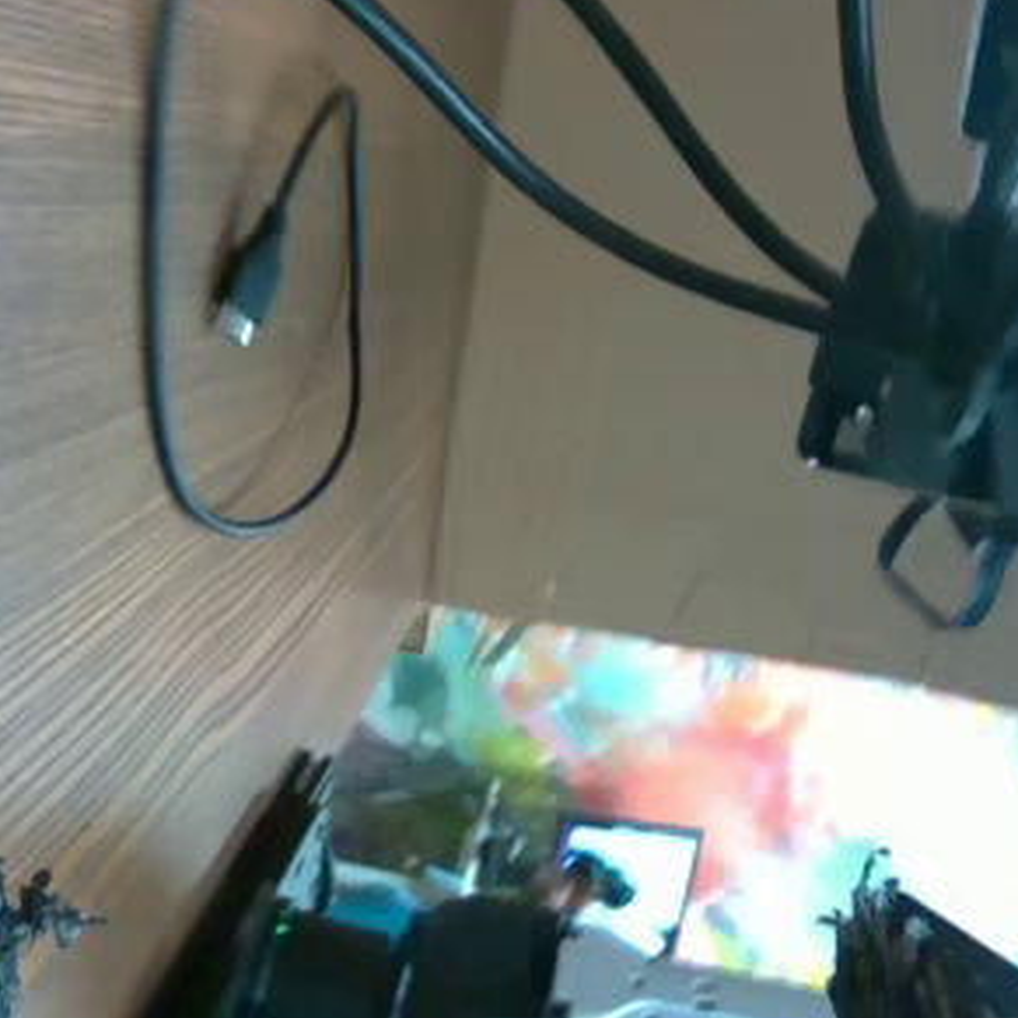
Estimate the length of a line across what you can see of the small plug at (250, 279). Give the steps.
Physical span ≈ 5.1 cm
Opposite edges: (231, 338), (274, 208)
Span in pixels = √((274 − 231)² + (338 − 208)²) = 137 px
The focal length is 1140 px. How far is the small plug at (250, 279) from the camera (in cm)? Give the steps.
Distance from the camera = focal length × physical span ÷ span in pixels = 1140 × 5.1 ÷ 137 = 42.4 cm
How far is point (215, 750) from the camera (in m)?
0.50
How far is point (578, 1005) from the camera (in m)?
0.49
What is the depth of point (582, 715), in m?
2.65
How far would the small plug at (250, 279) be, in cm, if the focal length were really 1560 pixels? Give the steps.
Distance from the camera = focal length × physical span ÷ span in pixels = 1560 × 5.1 ÷ 137 = 58.1 cm
